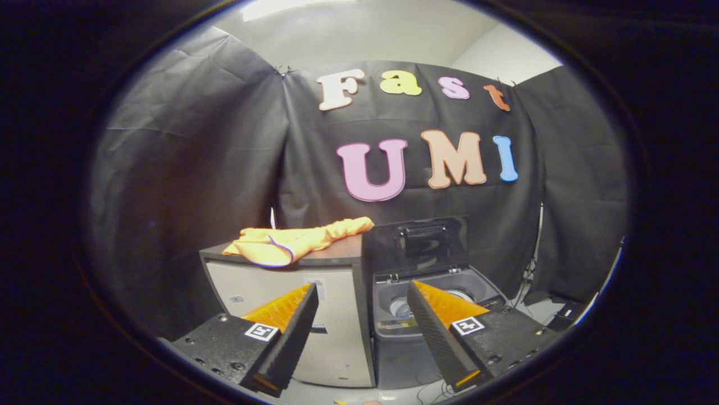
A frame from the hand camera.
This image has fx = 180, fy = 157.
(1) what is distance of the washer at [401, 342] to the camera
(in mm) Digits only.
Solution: 334
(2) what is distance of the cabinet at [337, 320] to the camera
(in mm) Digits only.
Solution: 341
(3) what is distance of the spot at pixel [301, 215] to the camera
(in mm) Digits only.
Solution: 816
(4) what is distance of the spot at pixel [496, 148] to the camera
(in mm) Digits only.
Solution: 742
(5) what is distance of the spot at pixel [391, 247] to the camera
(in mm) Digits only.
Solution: 581
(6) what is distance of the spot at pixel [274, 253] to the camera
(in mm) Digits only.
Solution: 299
